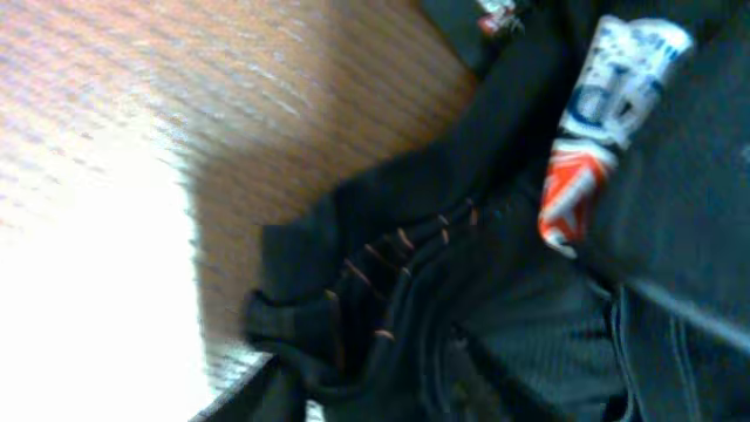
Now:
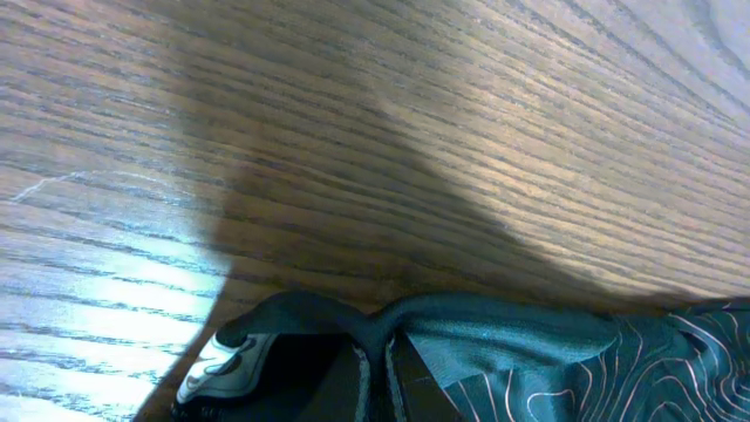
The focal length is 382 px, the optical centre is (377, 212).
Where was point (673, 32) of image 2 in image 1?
out of view
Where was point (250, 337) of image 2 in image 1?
moved
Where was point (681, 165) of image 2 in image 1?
out of view
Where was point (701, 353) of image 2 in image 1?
out of view
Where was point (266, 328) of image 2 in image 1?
moved
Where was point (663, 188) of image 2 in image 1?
out of view
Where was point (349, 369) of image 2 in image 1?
on the gripper
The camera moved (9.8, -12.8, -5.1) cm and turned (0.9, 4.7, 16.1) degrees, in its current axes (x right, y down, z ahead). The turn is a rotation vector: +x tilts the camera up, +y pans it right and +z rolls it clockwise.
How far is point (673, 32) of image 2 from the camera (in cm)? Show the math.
Match in image 1: out of view, so can't triangulate
Estimated depth ≈ 19.2 cm
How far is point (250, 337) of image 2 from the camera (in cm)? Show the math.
Match in image 1: it moved, so can't triangulate
Estimated depth ≈ 13.8 cm
